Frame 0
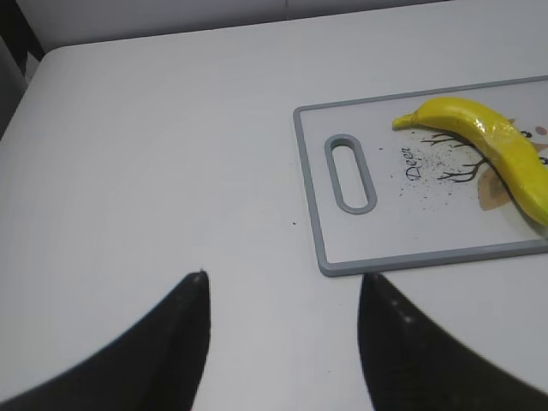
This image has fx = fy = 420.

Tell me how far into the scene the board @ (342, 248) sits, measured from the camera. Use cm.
Roughly 38.2 centimetres
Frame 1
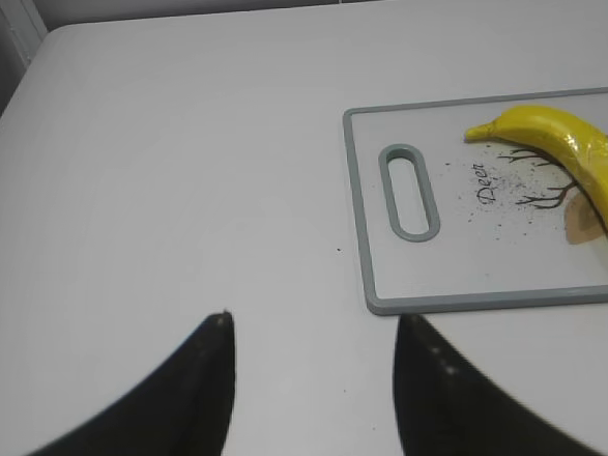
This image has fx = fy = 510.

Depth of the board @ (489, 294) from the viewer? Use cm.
Roughly 37.1 centimetres
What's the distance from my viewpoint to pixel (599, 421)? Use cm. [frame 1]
Roughly 31.9 centimetres
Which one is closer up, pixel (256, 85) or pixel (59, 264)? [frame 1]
Pixel (59, 264)
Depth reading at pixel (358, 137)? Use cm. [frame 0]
Roughly 47.2 centimetres
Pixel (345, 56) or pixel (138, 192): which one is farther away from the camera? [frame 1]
Pixel (345, 56)
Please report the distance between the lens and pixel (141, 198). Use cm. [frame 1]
Roughly 46.2 centimetres
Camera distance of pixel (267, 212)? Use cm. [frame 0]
Roughly 42.0 centimetres
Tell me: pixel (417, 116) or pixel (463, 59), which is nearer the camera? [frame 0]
Pixel (417, 116)
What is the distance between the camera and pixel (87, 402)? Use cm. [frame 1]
Roughly 35.0 centimetres
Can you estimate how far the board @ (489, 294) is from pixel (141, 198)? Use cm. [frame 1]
Roughly 30.5 centimetres
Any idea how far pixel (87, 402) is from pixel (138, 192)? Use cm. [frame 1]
Roughly 19.0 centimetres
